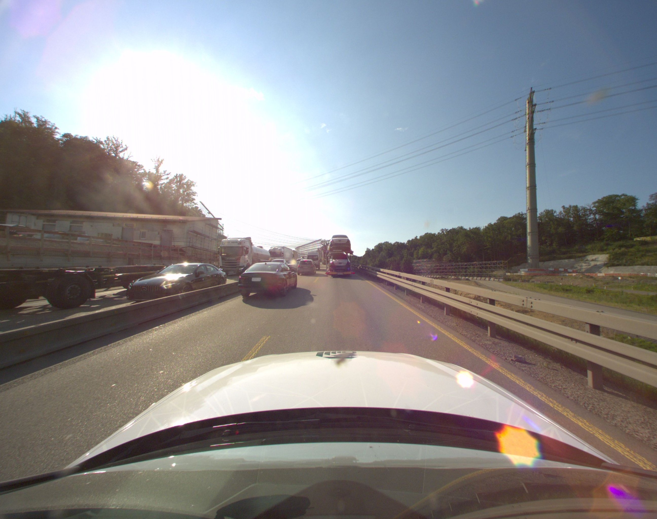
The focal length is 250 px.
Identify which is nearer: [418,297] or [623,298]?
[418,297]

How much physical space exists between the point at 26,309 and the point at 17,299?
2.84 ft

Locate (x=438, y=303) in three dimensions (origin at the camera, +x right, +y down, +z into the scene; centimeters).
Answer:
(352, 152, 824)

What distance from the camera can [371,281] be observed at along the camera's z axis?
55.8 ft

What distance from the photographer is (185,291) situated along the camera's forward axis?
9.28 m

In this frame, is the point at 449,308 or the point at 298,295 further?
the point at 298,295

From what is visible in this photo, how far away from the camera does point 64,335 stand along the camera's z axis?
433 centimetres

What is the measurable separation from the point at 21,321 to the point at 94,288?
2.77 m

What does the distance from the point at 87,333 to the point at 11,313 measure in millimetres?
5451

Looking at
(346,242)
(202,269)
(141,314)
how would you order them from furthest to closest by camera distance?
(346,242), (202,269), (141,314)

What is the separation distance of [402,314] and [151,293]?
8.54 metres

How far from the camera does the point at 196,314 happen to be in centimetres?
700

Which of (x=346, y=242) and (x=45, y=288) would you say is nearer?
(x=45, y=288)

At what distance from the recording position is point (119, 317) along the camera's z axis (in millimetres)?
5450

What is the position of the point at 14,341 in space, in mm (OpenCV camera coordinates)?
(-4779, 1240, 3686)

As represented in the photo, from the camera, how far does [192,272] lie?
1204 cm

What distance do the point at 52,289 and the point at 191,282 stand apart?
371 cm

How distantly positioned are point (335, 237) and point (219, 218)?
30.2 metres

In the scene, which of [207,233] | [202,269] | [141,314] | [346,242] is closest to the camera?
[141,314]

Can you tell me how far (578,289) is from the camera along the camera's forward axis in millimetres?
79187

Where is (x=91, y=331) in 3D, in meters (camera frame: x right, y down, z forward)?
(-4.74, 1.43, 4.83)

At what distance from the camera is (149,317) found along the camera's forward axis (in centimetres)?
622

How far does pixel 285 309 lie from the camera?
25.4 ft
